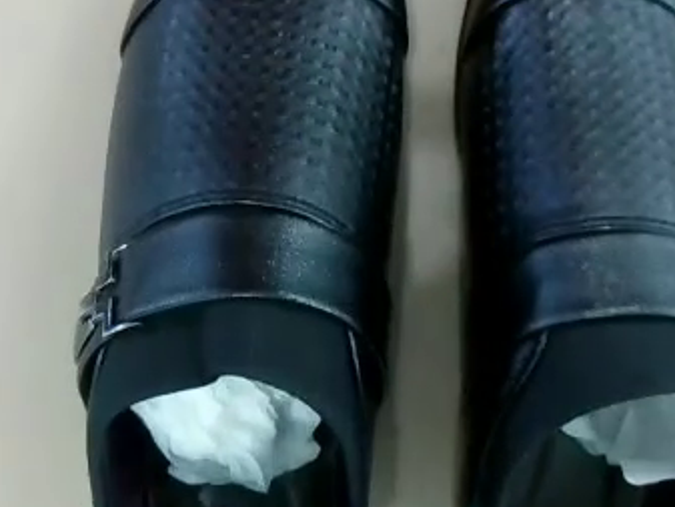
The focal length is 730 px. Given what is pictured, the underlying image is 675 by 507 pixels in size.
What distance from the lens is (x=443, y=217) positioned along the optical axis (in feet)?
0.78

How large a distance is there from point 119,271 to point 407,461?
0.429ft

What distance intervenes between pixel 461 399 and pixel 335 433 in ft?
0.33

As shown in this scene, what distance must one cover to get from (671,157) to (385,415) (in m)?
0.13

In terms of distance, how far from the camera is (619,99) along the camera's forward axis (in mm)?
177

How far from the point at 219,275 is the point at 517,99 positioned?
0.303ft

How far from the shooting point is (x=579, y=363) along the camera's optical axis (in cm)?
15.0

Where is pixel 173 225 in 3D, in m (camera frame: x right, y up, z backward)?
(-0.038, 0.007, -0.166)

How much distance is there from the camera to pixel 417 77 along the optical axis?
234mm

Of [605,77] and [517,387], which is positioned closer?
[517,387]

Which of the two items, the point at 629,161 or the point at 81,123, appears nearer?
the point at 629,161

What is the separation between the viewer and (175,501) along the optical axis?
0.17 m

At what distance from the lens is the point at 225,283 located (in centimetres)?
15.6

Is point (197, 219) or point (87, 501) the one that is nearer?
point (197, 219)

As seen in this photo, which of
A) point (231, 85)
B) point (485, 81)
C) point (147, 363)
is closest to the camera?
point (147, 363)

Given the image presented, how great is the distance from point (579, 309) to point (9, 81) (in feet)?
0.66

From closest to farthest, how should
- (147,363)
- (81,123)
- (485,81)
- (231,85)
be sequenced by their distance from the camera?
(147,363)
(231,85)
(485,81)
(81,123)

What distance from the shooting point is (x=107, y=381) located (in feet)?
0.52

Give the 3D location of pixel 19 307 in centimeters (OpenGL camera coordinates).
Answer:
(-11.4, -1.7, -24.4)

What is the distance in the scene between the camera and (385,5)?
0.20 m

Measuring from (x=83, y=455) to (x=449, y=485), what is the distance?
13.5 cm

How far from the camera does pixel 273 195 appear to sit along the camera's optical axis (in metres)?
0.17

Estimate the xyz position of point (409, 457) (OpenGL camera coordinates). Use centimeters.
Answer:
(2.6, -7.1, -24.7)
